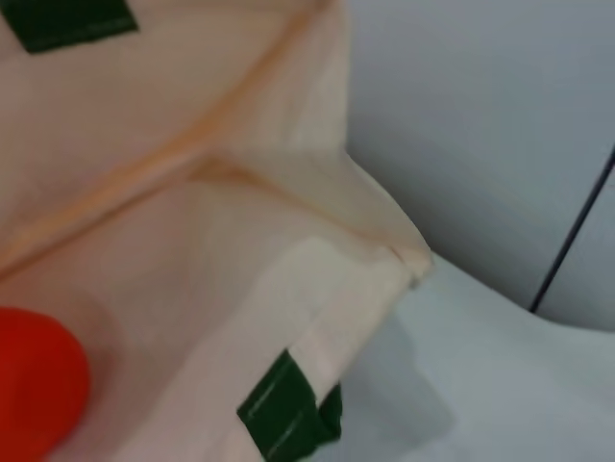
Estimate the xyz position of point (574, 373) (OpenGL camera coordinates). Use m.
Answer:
(0.143, -0.078, -0.324)

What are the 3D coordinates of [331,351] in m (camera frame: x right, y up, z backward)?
(0.007, -0.051, -0.248)

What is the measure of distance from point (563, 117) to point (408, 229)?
0.122 m

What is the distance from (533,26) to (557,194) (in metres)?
0.095

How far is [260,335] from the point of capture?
28.4cm

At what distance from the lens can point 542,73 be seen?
292 mm

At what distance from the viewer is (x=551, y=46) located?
0.923 ft

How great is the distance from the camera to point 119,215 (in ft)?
1.201

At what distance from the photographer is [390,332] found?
0.341 meters

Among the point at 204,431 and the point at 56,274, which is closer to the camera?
the point at 204,431

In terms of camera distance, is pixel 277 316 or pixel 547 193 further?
pixel 547 193

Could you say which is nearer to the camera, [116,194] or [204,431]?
[204,431]

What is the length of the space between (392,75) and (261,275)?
157 millimetres

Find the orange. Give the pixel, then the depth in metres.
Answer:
(34, 385), 0.278 metres

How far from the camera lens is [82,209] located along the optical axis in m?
0.359

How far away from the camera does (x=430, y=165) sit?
0.385 meters

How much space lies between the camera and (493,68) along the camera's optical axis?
0.310 metres

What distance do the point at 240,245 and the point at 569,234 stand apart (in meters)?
0.188
